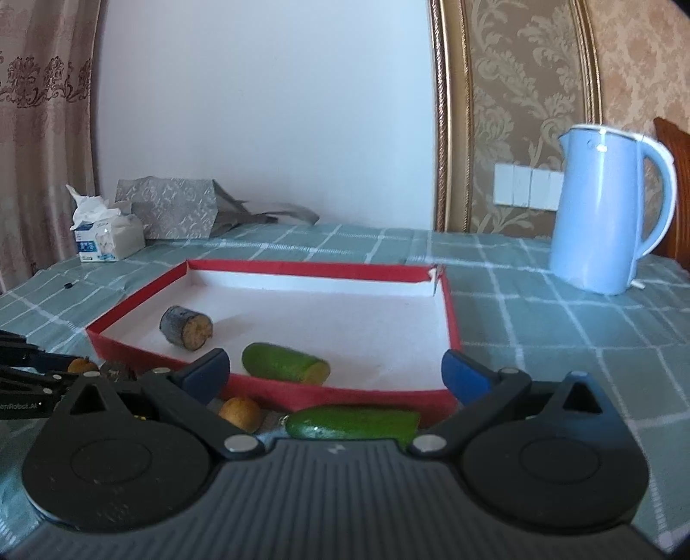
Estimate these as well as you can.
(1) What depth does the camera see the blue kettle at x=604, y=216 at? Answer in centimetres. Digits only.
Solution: 32.1
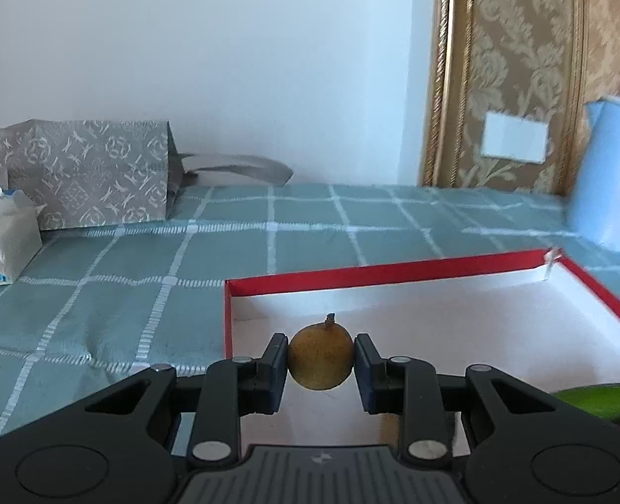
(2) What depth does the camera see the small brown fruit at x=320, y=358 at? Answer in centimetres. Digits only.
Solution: 13.2
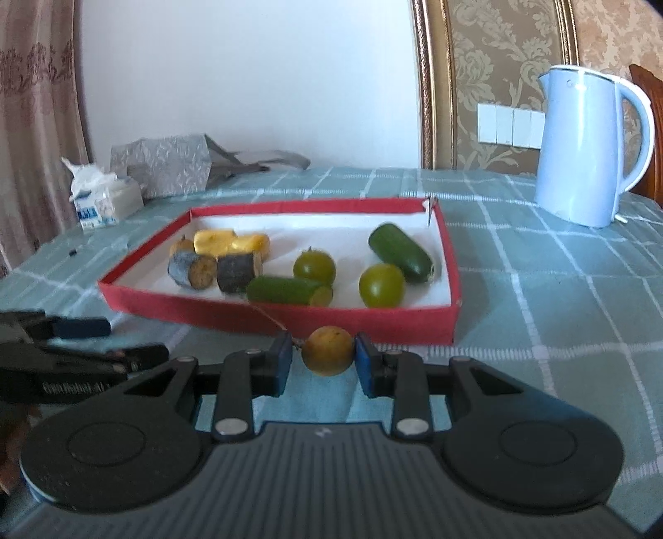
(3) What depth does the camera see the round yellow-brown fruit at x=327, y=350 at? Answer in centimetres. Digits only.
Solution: 12.4
